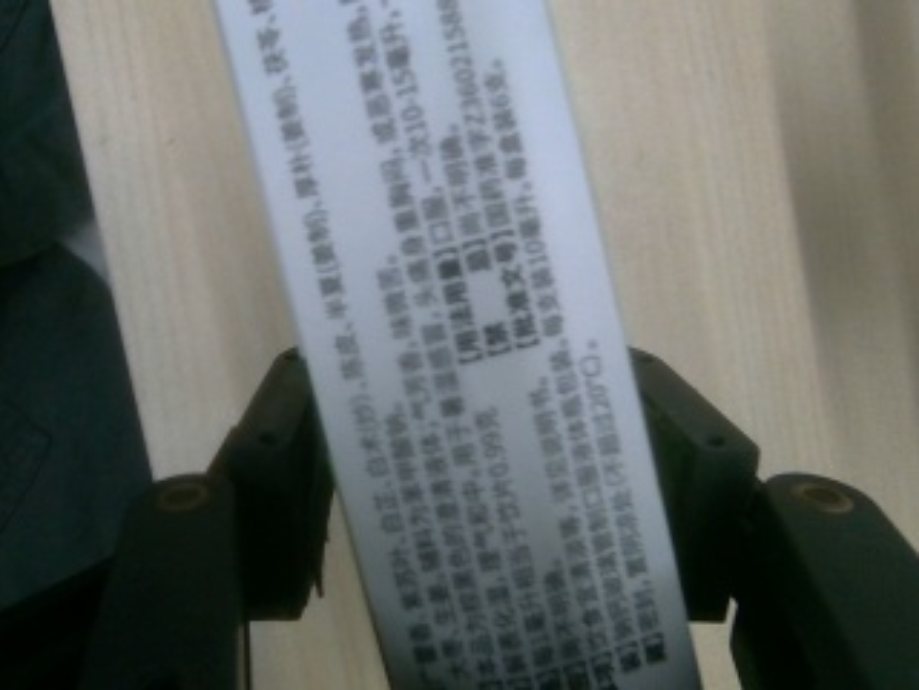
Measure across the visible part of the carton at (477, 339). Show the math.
True span ≈ 2.7 cm
Opposite edges: (310, 380), (614, 306)
Span in pixels = sqrt((614 - 310)^2 + (380 - 306)^2) = 313 px
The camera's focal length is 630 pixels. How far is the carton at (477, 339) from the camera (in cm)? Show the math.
Depth = focal length * true span / span in pixels = 630 * 2.7 / 313 = 5.4 cm
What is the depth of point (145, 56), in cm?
14.1
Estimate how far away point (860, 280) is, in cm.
14.3
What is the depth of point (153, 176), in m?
0.143
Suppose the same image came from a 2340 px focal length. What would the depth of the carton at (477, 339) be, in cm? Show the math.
Depth = focal length * true span / span in pixels = 2340 * 2.7 / 313 = 20.2 cm
